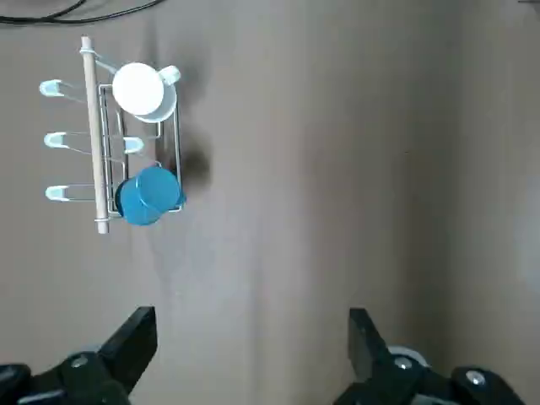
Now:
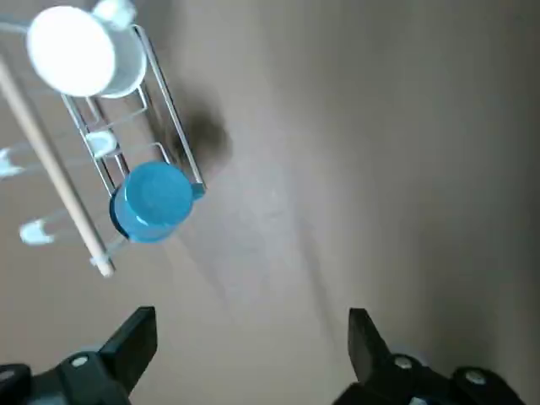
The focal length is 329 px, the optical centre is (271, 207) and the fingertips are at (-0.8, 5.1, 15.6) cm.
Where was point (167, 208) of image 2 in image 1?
[160, 201]
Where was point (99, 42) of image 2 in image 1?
[157, 88]
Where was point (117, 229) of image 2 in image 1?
[117, 207]
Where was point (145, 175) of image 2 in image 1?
[154, 173]
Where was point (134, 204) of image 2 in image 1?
[142, 190]
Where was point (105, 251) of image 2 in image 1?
[107, 215]
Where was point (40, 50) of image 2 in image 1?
[120, 82]
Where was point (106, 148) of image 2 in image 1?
[134, 149]
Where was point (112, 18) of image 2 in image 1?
[167, 78]
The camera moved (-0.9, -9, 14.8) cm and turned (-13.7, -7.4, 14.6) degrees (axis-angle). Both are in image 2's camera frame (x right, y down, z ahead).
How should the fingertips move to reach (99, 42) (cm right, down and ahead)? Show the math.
Match in image 1: (157, 88)
Lens distortion: small
Corrected for the turn = (157, 88) rotated by (13.7, 7.4, -14.6) degrees = (155, 29)
Parallax in x = 155 - 99 = 56 px
Pixels from centre = 155 - 271 = -116 px
Depth = (focal length * move right - pixels from centre * move ahead) / parallax = (329 * (-0.9) - (-116) * 14.8) / 56 = (-296.1 - (-1716.8)) / 56 = 1420.7 / 56 = 25.4 cm
Right of the camera ~ -13.4 cm
Down from the camera ~ -12.9 cm
Offset = (right, down, depth) - fingertips = (-13.4, -12.9, 25.4) - (-0.8, 5.1, 15.6) = (-12.6, -18.0, 9.8) cm
Between the fingers? no
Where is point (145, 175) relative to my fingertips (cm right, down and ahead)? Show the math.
Match in image 1: (154, 173)
Lens distortion: small
Corrected for the turn = (154, 173) rotated by (13.7, 7.4, -14.6) degrees = (181, 120)
Parallax in y = 120 - 175 = -55 px
Pixels from centre = 120 - 207 = -87 px
Depth = (focal length * move down - pixels from centre * move ahead) / parallax = (329 * (-9) - (-87) * 14.8) / (-55) = (-2961 - (-1287.6)) / (-55) = -1673.4 / (-55) = 30.4 cm
Right of the camera = (x - centre x) * depth / focal length = (145 - 271) * 30.4 / 329 = -11.6 cm
Down from the camera = (y - centre y) * depth / focal length = (175 - 207) * 30.4 / 329 = -3.0 cm
Offset = (right, down, depth) - fingertips = (-11.6, -3.0, 30.4) - (-0.8, 5.1, 15.6) = (-10.8, -8.1, 14.8) cm
Between the fingers? no
